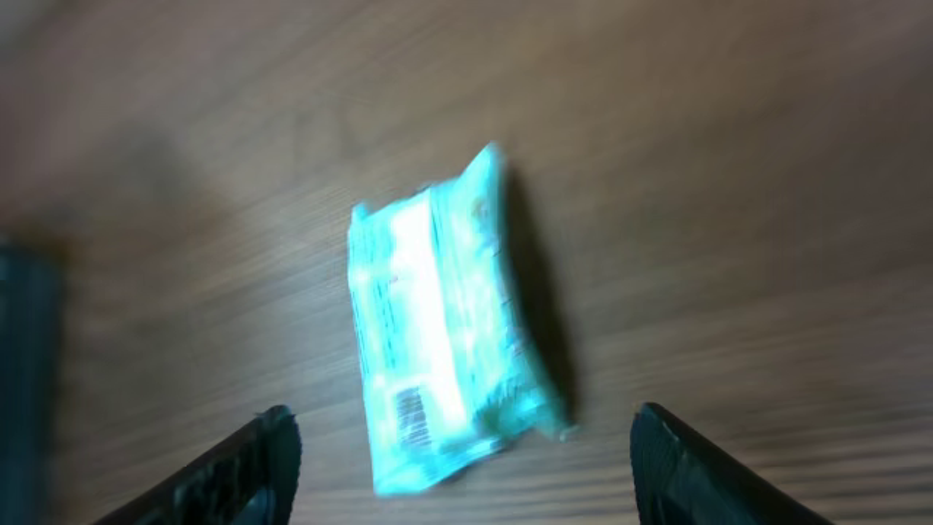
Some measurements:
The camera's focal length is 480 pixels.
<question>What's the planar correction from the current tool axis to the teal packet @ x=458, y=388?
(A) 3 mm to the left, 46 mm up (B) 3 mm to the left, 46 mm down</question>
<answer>(B)</answer>
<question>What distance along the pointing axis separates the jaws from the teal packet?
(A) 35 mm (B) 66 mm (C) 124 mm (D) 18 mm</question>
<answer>(B)</answer>
